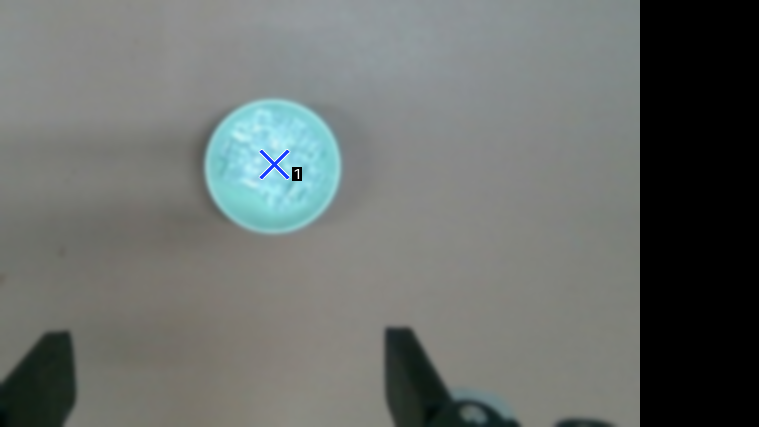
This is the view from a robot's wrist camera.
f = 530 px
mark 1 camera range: 56 centimeters
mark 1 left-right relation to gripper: right
